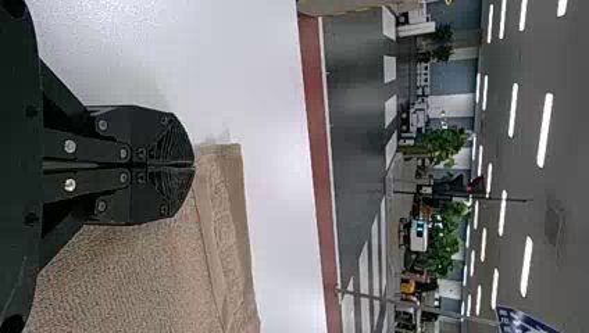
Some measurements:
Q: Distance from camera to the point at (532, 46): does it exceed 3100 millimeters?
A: Yes.
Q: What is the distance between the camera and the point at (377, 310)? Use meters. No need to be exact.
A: 5.93
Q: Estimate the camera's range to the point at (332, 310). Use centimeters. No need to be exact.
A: 344
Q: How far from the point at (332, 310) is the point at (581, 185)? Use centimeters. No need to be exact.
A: 357
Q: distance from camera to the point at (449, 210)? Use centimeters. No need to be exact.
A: 1265
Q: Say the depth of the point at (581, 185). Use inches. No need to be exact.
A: 151
